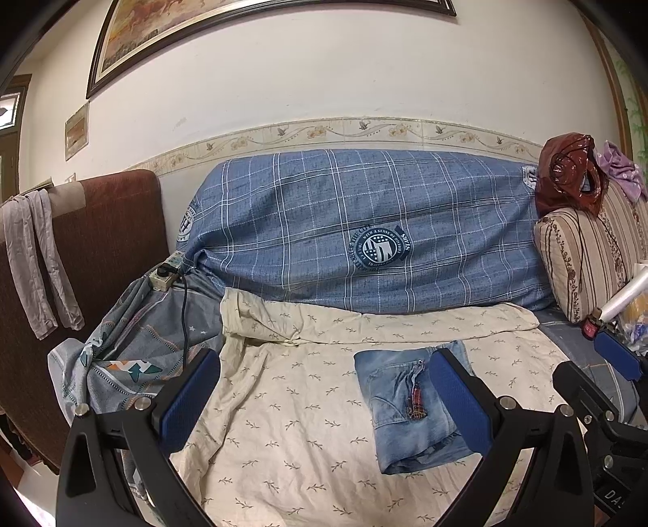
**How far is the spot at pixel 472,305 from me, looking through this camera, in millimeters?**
I'd say 593 mm.

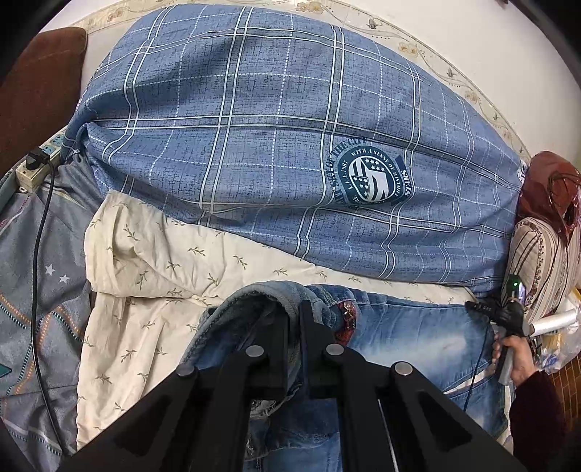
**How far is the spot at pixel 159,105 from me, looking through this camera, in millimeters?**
I'd say 250 mm.

